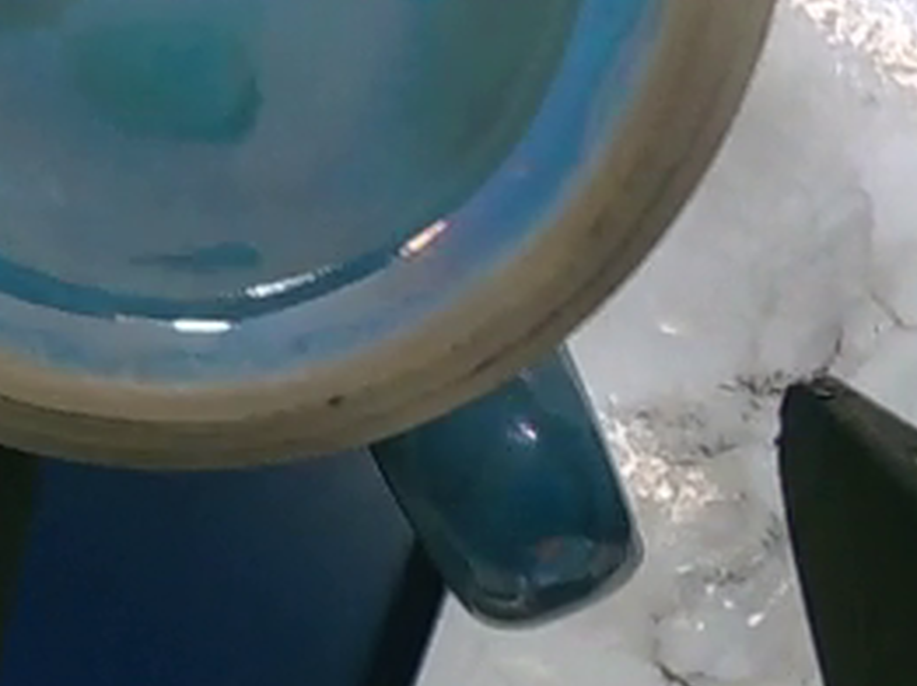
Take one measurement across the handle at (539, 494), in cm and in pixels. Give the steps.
Real size ~ 1.8 cm
Opposite edges: (428, 552), (609, 458)
Size in the image = sqrt((609 - 428)**2 + (552 - 458)**2) = 204 px
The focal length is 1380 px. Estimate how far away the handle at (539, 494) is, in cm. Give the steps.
Distance from the camera = focal length * real size / size in the image = 1380 * 1.8 / 204 = 12.2 cm
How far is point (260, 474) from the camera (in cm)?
22.3
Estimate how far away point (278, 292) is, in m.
0.093
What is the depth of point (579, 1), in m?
0.090
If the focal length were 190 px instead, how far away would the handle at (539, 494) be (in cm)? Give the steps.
Distance from the camera = focal length * real size / size in the image = 190 * 1.8 / 204 = 1.7 cm
